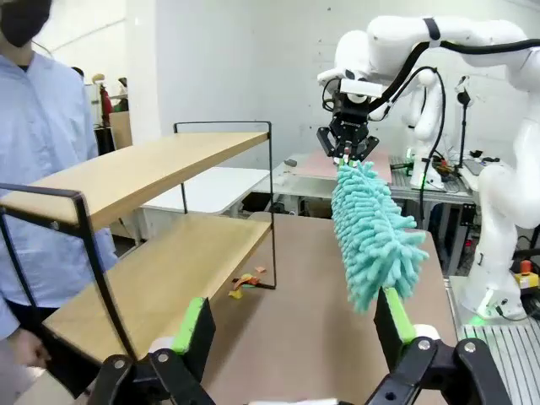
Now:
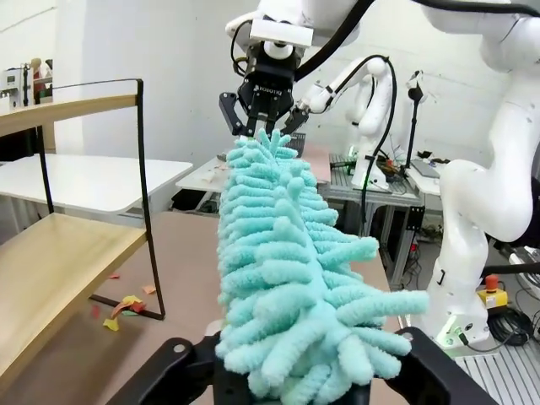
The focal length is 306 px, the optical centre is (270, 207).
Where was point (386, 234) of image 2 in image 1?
[444, 231]
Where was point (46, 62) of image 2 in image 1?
[120, 80]
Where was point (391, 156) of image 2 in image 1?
[445, 156]
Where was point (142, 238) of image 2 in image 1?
[269, 228]
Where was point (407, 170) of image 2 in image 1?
[460, 170]
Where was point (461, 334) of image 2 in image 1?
[497, 307]
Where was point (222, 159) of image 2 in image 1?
[289, 164]
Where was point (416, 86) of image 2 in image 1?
[464, 91]
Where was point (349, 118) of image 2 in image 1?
[405, 122]
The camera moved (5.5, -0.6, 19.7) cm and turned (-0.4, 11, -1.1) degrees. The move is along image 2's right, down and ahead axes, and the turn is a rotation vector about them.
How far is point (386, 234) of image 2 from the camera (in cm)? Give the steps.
Same point in image 1: (444, 231)
Lens distortion: too large to triangulate
Depth by eye ≈ 210.9 cm
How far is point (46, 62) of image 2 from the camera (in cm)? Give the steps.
Same point in image 1: (120, 80)
Lens distortion: too large to triangulate
Depth by eye ≈ 150.1 cm
